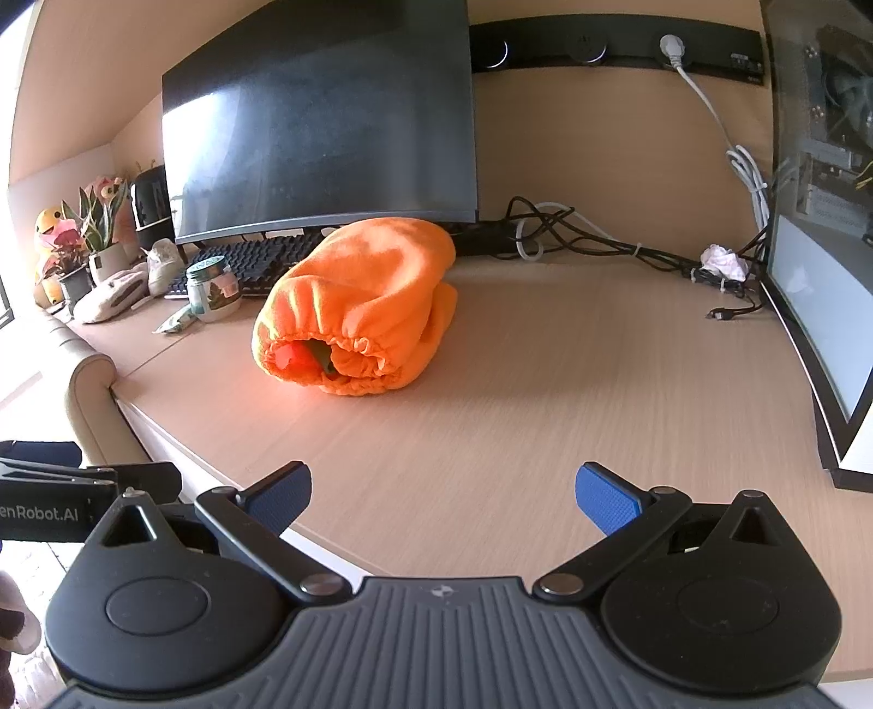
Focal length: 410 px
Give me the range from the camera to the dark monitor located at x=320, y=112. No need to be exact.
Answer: about 45 cm
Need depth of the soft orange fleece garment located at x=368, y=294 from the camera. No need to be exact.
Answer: about 31 cm
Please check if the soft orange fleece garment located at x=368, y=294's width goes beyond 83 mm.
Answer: yes
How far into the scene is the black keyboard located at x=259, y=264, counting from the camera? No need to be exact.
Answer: about 57 cm
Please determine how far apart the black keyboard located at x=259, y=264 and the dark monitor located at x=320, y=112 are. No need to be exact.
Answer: about 25 cm
